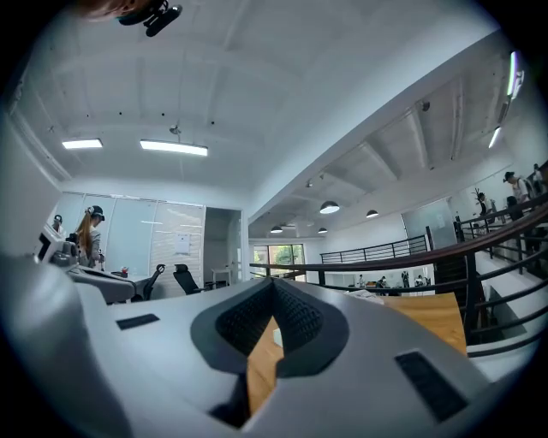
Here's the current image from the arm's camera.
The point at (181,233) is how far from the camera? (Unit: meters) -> 2.465 m.
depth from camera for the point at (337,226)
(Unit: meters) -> 7.174 m.
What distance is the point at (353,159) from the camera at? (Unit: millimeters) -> 3554 mm.
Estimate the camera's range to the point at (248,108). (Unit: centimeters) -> 207.8 cm.
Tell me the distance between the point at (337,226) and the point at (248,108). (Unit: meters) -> 7.187 m.
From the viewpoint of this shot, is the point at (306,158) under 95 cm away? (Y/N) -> N.
